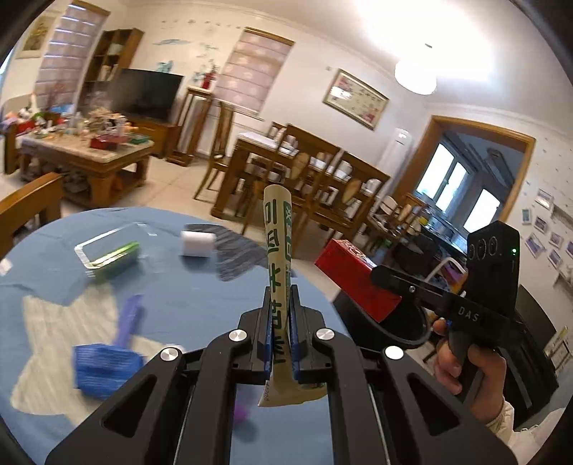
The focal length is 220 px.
Input: Which is nearer to us in this shot, pixel (x=337, y=121) or pixel (x=149, y=245)?
Output: Pixel (x=149, y=245)
Input: Depth estimate for pixel (x=303, y=161), please. Write numbers in words.
Output: One hundred fifty-six centimetres
Input: Give me the difference in range between pixel (x=458, y=254) and pixel (x=395, y=234), the first being farther. Write numbers in words.
Output: Forty-one centimetres
Input: Pixel (x=327, y=147) is how far from the camera? Write numbers in words.
Output: One hundred forty-five centimetres
Input: Report the depth value at pixel (x=126, y=194). Write numbers in words.
Output: One hundred sixty-three centimetres
Input: Judging from the image, how far is pixel (x=337, y=121) from pixel (x=149, y=245)? Write numbers in words.
Output: Three hundred fifty-two centimetres
Input: Now find how far pixel (x=458, y=254) is from pixel (x=327, y=147). Write numbers in words.
Output: Three hundred twenty-six centimetres
